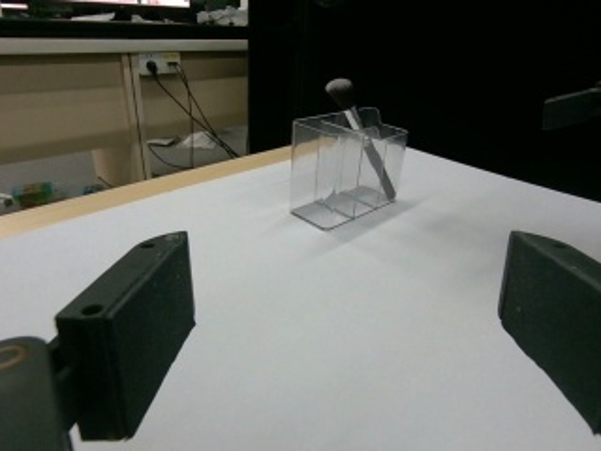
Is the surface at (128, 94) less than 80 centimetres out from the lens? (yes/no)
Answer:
no
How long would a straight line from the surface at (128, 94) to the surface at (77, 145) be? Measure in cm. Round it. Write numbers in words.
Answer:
twenty-seven centimetres
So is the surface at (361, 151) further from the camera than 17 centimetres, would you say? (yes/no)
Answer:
yes
